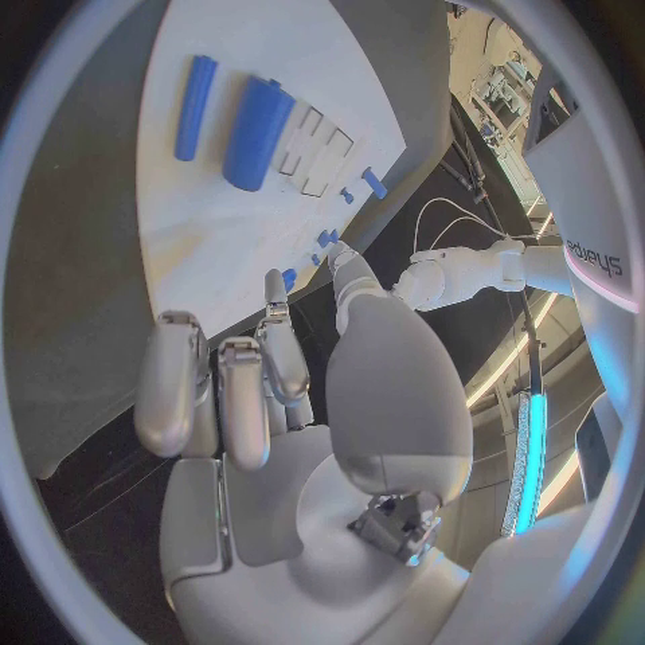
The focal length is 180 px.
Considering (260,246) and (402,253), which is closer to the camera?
(260,246)

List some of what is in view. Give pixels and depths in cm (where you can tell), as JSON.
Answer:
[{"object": "cylinder", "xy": [255, 129], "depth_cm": 8.4}, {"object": "rod", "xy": [198, 105]}]

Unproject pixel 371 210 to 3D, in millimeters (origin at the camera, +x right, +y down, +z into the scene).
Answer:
(147, -238, 437)

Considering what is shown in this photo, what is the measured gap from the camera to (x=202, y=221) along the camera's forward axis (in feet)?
0.437

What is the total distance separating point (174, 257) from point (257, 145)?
0.367 feet

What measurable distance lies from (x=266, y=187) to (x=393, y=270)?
2.454ft

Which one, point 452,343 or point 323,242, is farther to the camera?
point 452,343

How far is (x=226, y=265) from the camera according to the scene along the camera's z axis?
0.204 metres

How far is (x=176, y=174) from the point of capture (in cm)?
8.7

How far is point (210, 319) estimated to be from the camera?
0.266 meters

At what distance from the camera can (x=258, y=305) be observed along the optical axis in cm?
38.0

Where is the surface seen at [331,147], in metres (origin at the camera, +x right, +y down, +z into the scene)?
(0.015, -0.138, 0.148)

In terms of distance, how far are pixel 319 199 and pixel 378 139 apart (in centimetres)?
11.8

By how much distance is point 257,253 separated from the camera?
235mm

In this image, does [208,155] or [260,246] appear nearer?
[208,155]

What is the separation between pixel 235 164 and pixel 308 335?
3.062 feet

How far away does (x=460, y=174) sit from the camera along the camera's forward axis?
0.494m

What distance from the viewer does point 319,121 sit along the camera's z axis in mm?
120
